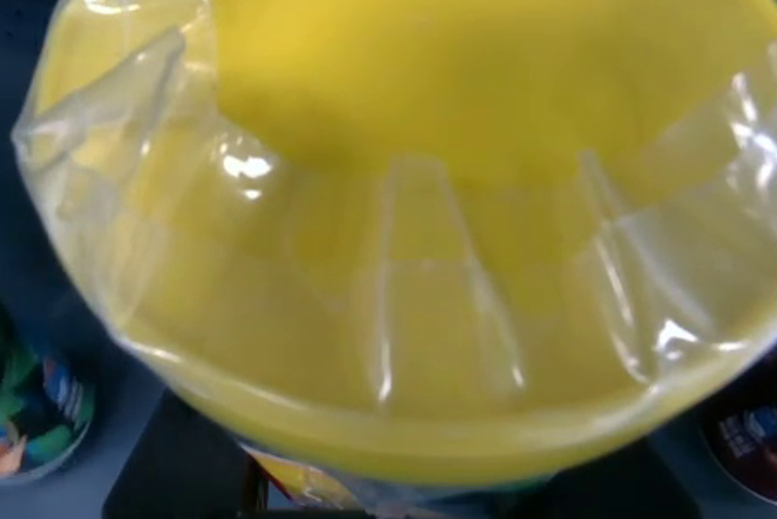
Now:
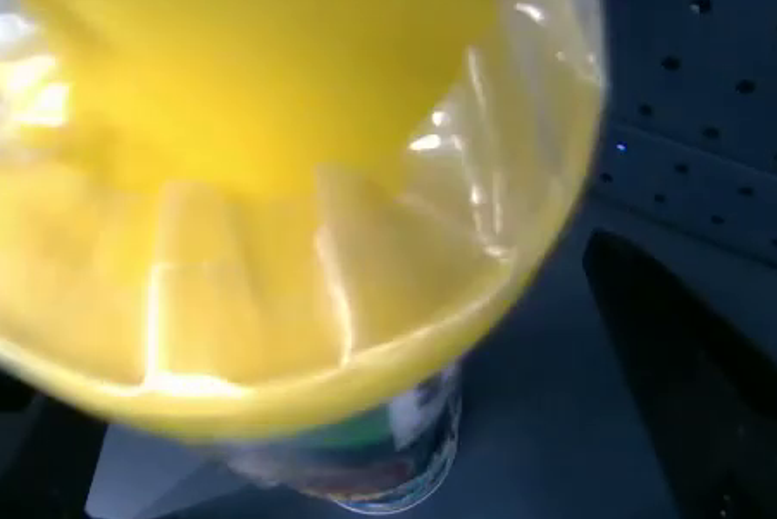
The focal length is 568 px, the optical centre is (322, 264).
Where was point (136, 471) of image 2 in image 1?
hidden
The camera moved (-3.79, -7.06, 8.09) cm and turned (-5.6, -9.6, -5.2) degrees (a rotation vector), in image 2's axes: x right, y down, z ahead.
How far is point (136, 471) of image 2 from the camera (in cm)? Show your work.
Same point in image 1: hidden, so can't triangulate
Depth ≈ 23.3 cm
